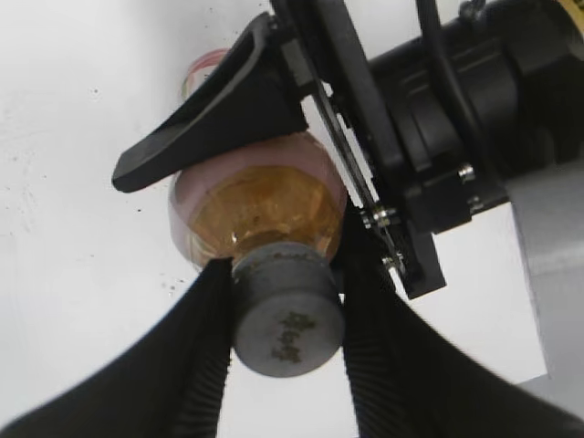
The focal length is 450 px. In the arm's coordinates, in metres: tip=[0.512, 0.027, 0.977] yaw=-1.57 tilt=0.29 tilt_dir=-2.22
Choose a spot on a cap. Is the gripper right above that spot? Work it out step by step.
Cap: at (287, 324)
Spot straight below the gripper: (289, 295)
Error right in the picture ≈ -0.005 m
Error up in the picture ≈ 0.008 m (as if seen from straight overhead; perspective puts the point's pixel below the landing spot)
Picture right, in the arm's axes = (cos(yaw), sin(yaw)) = (cos(-1.57), sin(-1.57)) = (0.001, -1.000)
Picture up, in the arm's axes = (-sin(yaw), cos(yaw)) = (1.000, 0.001)
Move = error right × picture right + error up × picture up = -0.005 × (0.001, -1.000) + 0.008 × (1.000, 0.001) = (0.008, 0.005) m
New position = tip + move = (0.512, 0.027) + (0.008, 0.005) = (0.520, 0.032) m
Length of the move = √(0.008² + 0.005²) = 0.009 m
Lined up (within 0.02 m)? 0.009 < 0.02, so yes
